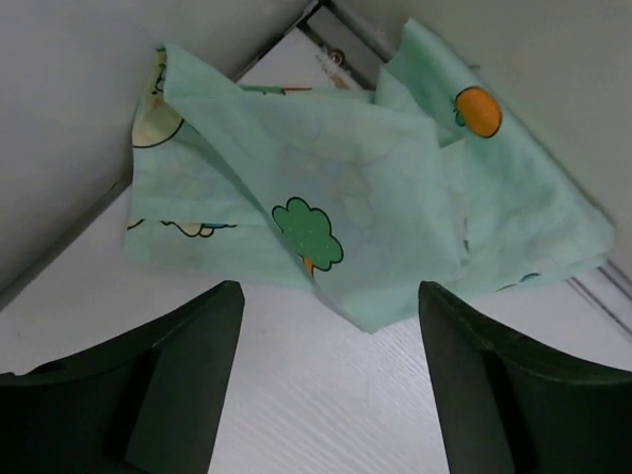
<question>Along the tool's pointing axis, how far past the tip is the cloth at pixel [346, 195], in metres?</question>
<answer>0.073 m</answer>
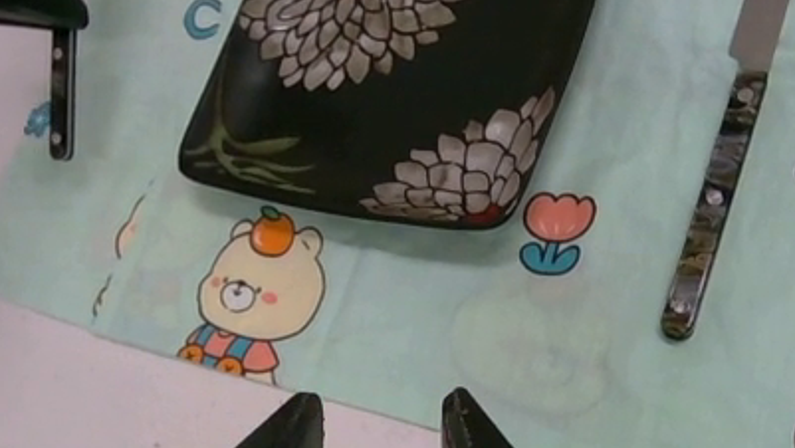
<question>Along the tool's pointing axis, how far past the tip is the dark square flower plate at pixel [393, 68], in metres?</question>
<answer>0.260 m</answer>
